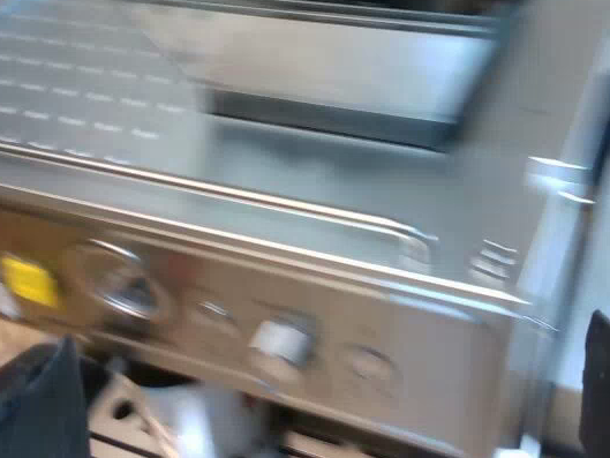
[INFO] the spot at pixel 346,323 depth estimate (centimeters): 24
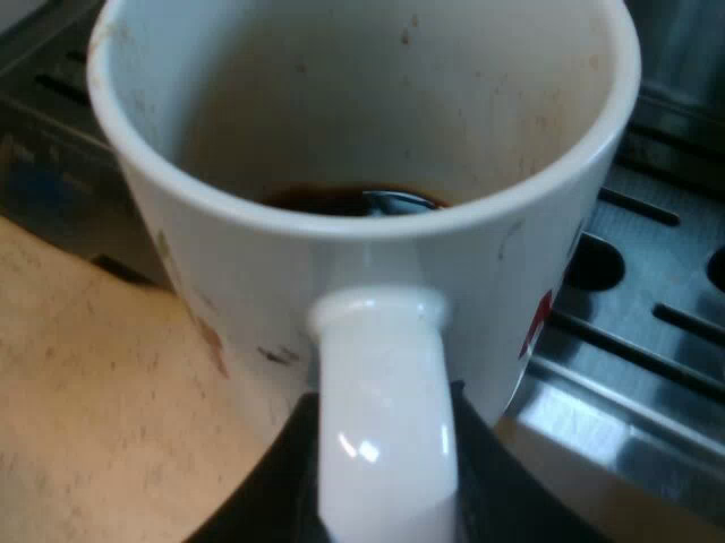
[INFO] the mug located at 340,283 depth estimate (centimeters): 10
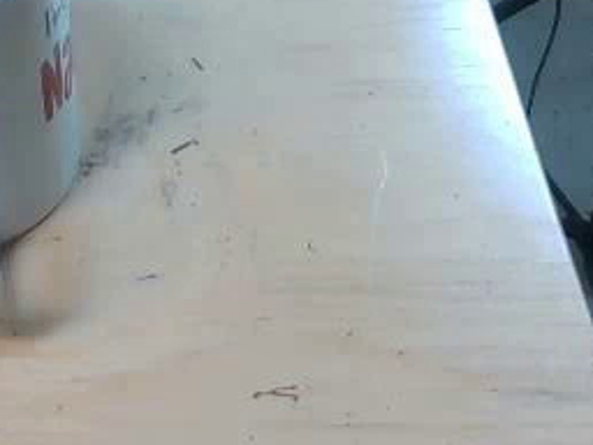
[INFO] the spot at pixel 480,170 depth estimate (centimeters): 45
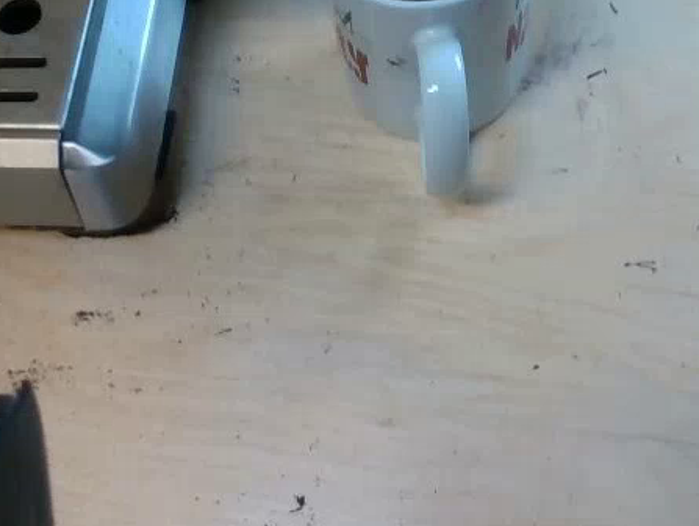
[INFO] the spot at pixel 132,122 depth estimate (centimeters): 39
